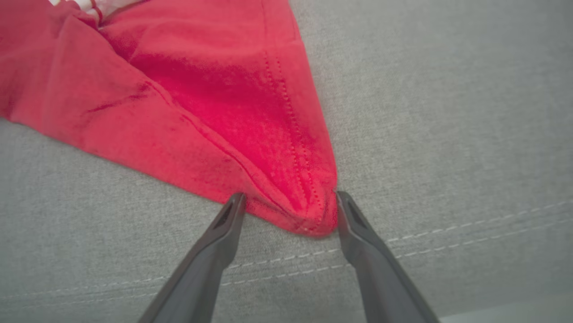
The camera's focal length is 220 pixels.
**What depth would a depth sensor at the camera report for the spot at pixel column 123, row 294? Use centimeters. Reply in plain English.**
Approximately 10.9 cm.

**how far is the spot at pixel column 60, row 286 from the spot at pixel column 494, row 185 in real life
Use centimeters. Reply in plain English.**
21.9 cm or so.

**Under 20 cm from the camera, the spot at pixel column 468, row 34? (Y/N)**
Y

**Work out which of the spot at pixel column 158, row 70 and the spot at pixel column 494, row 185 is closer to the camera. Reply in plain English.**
The spot at pixel column 494, row 185 is closer.

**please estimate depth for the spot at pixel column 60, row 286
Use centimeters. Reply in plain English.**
Its depth is about 11.2 cm.

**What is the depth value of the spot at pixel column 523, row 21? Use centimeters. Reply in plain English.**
The depth is 10.4 cm.

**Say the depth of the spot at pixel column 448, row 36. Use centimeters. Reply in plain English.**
Estimated at 10.9 cm.

